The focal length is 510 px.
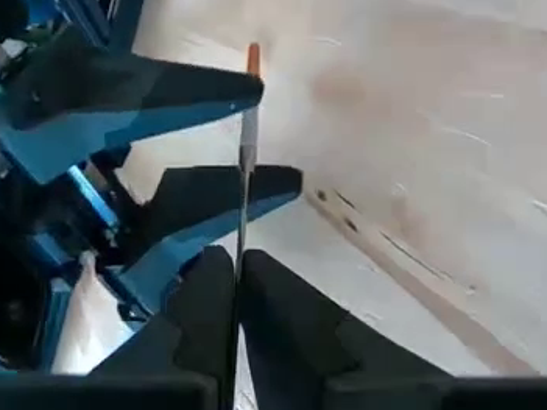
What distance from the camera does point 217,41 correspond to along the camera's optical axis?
308mm

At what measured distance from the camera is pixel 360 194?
8.37 inches

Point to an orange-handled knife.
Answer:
(247, 148)

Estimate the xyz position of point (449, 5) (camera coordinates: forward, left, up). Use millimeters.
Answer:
(184, -61, 70)

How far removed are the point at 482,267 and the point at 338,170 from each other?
7.2 cm

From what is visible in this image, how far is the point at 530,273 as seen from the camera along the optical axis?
0.162 metres

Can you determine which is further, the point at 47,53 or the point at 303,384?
the point at 47,53

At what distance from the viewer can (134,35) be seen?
16.13 inches

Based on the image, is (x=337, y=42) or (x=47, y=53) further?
(x=337, y=42)

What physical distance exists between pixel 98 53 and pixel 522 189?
145mm

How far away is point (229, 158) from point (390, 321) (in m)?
0.136

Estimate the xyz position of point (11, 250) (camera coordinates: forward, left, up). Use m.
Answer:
(0.178, 0.098, -0.017)

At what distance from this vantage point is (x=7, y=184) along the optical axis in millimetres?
174

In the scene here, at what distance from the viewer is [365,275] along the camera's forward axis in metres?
0.210

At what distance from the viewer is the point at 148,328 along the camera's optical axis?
0.223ft

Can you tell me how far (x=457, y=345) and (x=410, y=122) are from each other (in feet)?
0.259

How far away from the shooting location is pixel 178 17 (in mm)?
350

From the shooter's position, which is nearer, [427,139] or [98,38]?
[427,139]
